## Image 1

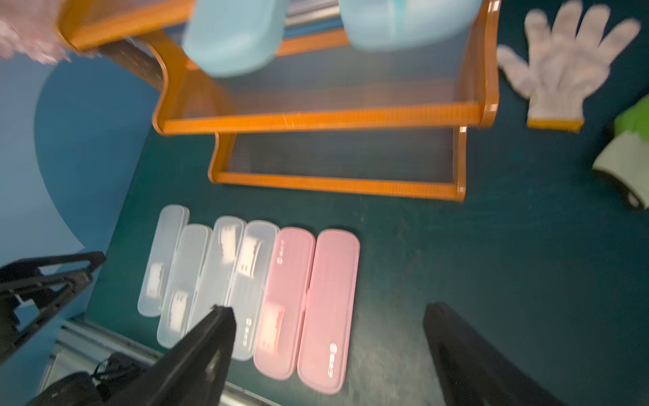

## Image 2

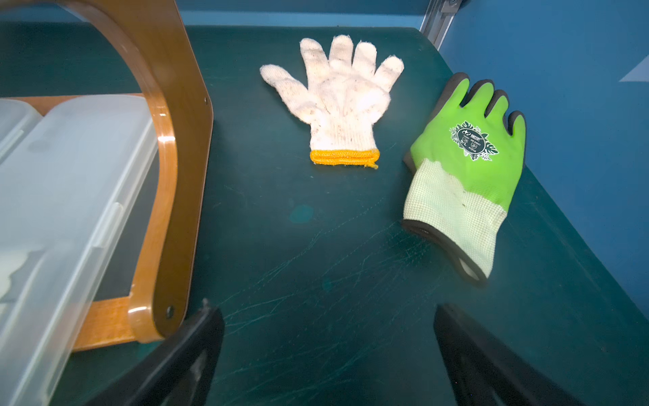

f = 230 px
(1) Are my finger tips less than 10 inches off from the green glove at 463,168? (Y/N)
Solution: Y
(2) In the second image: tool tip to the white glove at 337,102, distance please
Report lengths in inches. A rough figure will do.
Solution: 9 inches
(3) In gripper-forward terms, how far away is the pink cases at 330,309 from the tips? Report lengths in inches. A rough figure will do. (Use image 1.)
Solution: 8 inches
